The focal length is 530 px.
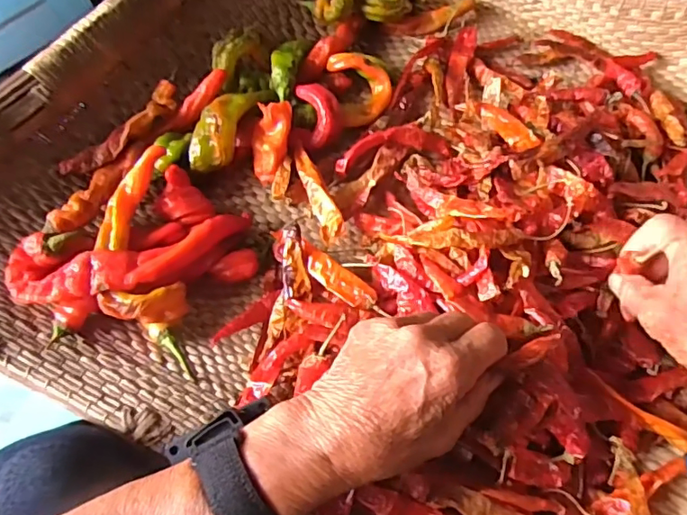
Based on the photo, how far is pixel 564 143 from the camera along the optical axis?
423mm

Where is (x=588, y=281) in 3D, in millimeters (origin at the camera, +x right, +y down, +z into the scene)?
(172, 17, 375)

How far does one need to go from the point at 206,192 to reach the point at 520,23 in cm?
39.0

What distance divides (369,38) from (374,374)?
405 mm

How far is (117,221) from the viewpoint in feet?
1.329

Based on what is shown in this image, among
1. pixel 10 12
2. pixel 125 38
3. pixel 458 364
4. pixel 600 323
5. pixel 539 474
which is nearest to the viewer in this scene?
pixel 458 364

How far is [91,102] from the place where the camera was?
44.5 cm

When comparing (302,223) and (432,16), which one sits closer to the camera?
(302,223)

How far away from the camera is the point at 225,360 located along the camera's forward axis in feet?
1.340

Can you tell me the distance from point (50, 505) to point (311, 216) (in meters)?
0.272

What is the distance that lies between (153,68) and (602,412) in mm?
443

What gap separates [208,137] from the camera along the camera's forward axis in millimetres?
441

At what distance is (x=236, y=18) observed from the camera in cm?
51.3

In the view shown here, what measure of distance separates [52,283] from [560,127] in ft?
1.384

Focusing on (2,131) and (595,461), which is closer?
(595,461)

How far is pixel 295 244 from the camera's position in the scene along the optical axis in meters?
0.397

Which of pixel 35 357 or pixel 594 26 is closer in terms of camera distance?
pixel 35 357

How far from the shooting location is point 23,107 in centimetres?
41.4

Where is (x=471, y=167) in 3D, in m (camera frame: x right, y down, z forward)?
(0.103, -0.073, 0.428)

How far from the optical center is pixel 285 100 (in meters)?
0.476

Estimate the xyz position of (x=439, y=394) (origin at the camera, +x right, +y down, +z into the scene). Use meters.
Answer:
(0.049, 0.069, 0.268)

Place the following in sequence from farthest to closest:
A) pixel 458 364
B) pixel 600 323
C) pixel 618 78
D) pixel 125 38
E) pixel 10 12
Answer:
pixel 10 12 > pixel 618 78 > pixel 125 38 > pixel 600 323 > pixel 458 364

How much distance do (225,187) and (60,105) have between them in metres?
0.144
